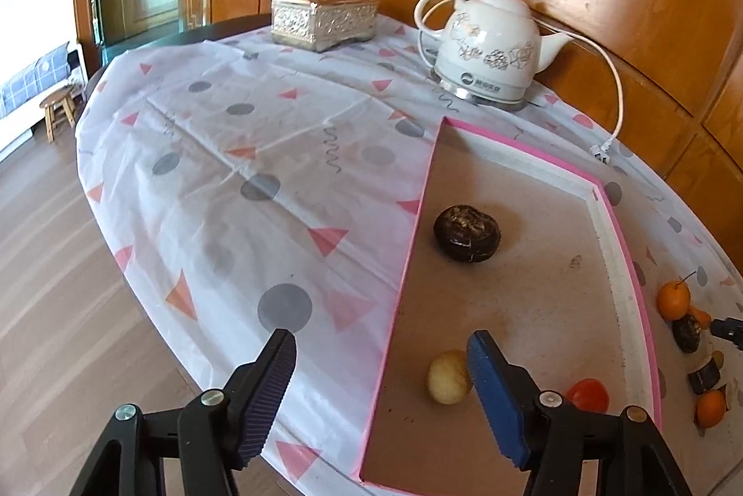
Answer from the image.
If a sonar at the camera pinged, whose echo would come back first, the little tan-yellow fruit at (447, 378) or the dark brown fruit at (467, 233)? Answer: the little tan-yellow fruit
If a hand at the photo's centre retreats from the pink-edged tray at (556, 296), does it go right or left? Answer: left
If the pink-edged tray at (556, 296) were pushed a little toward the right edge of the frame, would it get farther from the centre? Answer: yes
